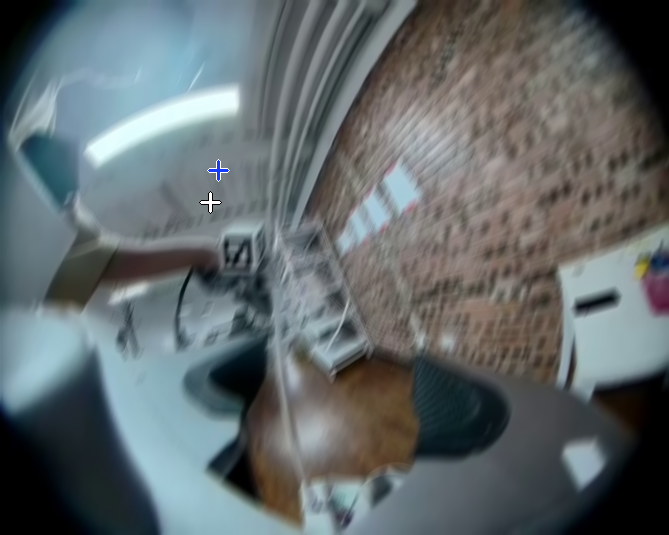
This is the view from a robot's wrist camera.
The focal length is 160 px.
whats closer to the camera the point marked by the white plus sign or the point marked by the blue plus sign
The point marked by the blue plus sign.
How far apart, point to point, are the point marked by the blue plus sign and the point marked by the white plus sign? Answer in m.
0.71 m.
